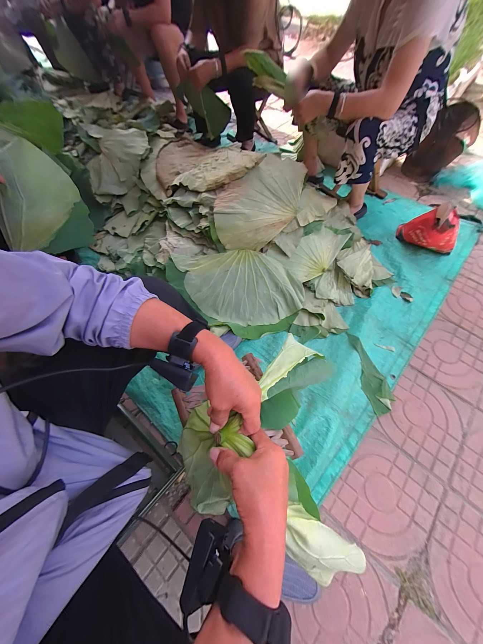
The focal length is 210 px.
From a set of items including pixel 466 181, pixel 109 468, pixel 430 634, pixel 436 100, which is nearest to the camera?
pixel 109 468

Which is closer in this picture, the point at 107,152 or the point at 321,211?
the point at 321,211

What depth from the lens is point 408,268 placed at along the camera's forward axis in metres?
1.019

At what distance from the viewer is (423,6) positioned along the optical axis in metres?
0.569

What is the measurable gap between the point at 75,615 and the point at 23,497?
0.890ft

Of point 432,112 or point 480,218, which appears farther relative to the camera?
point 480,218

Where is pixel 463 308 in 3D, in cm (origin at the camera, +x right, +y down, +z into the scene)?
(98.0, -5.9, 92.9)

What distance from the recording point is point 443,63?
71.9cm

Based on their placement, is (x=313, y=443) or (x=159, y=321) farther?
(x=313, y=443)

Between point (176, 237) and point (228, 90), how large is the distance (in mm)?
942

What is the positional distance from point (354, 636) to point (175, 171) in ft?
5.917

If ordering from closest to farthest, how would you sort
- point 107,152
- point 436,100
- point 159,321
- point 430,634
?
point 159,321 < point 430,634 < point 436,100 < point 107,152

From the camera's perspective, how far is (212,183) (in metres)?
0.945

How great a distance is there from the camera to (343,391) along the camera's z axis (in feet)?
2.442

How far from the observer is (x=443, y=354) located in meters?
0.846

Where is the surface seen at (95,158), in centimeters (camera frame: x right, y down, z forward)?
(-77.4, -86.7, 111.9)

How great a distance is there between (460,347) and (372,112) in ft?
3.120

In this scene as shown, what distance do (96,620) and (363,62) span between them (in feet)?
5.279

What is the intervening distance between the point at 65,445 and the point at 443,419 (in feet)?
3.547

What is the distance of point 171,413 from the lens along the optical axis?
76.2 centimetres

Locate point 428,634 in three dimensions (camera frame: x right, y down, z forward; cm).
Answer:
(46.8, 78.5, 52.9)

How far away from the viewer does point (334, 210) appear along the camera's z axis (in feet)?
3.443

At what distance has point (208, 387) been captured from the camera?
0.989 feet
